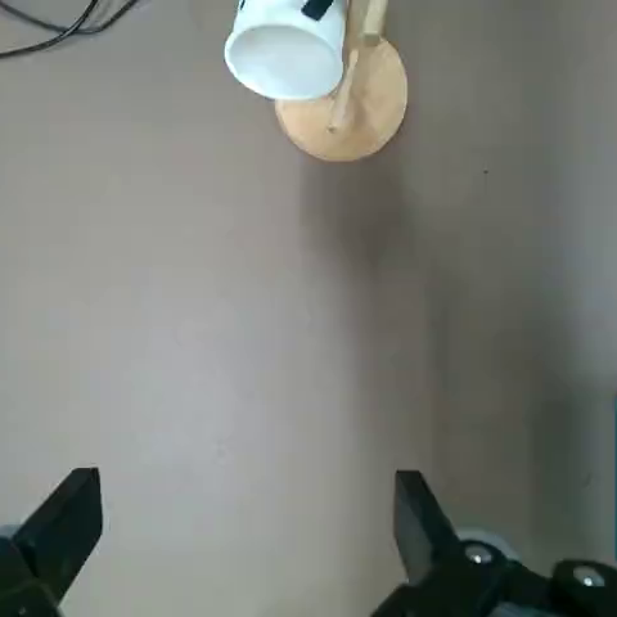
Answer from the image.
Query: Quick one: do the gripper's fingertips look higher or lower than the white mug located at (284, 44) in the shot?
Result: Lower.
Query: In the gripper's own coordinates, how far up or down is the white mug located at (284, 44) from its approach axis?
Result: Up by 22.4 centimetres.
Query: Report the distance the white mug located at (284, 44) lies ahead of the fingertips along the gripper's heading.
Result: Approx. 24.4 centimetres.
